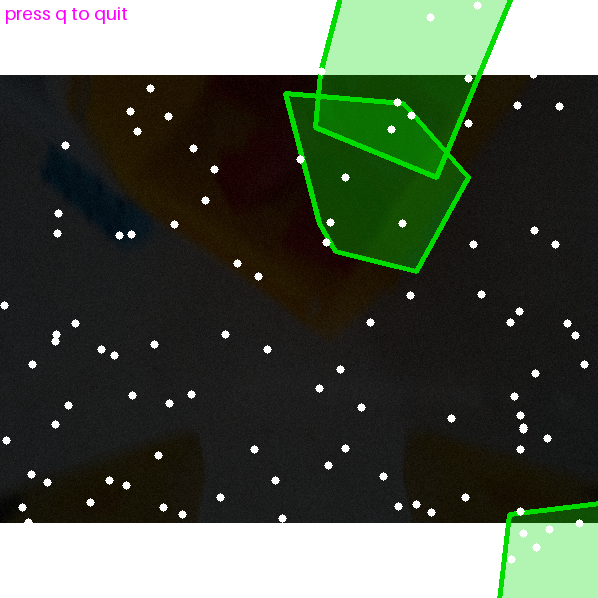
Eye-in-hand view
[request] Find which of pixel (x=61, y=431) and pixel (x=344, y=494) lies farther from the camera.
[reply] Pixel (x=61, y=431), it's more distant.
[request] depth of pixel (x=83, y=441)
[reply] Approximately 12.1 inches.
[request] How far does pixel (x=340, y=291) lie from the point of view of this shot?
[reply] I'd estimate 5.1 inches.
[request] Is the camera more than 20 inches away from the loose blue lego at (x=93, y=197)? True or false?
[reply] False
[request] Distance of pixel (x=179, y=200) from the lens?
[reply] 6.7 inches from the camera.
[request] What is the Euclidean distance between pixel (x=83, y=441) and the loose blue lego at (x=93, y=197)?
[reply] 7.9 inches or so.
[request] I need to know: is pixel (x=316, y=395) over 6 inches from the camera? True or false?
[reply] True
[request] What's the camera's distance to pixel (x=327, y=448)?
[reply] 9.2 inches from the camera.
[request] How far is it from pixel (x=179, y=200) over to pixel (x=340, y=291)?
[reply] 3.4 inches
